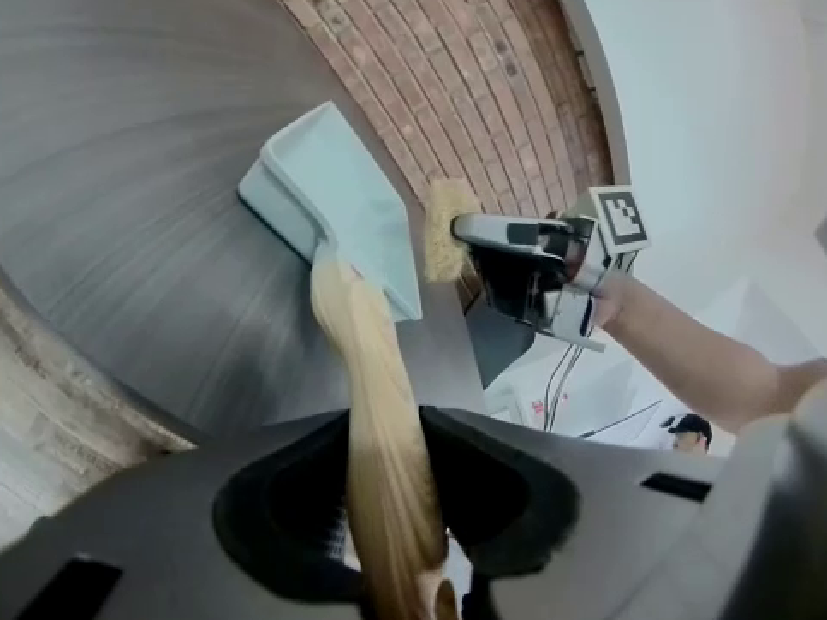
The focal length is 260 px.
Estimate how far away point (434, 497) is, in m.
0.070
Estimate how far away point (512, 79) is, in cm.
58.7
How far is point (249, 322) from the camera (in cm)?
10.5
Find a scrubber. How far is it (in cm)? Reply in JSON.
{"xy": [444, 228], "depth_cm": 23.5}
